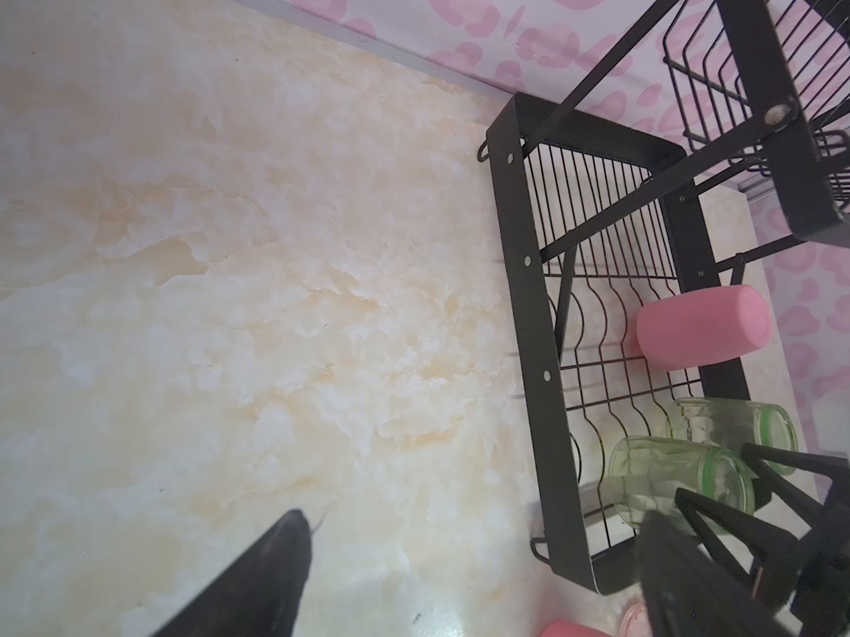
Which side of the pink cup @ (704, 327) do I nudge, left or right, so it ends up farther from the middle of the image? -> Left
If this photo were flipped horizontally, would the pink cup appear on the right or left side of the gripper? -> Left
